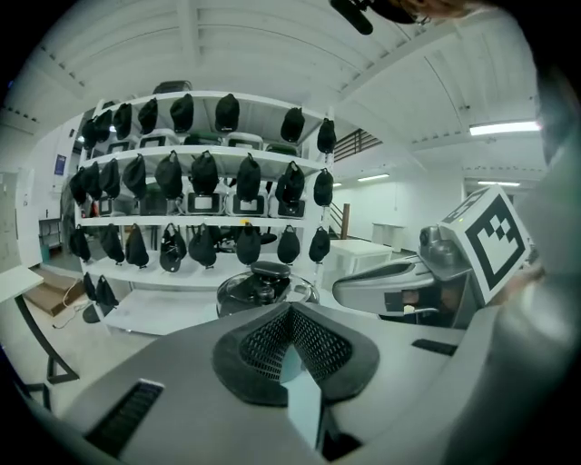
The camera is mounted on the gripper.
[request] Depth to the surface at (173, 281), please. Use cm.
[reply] 70.7 cm.
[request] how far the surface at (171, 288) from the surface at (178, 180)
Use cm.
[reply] 131.5 cm.
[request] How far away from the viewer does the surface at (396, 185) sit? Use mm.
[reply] 3400 mm.
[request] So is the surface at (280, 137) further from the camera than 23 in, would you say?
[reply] Yes.
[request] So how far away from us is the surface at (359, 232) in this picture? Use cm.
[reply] 461.9 cm.
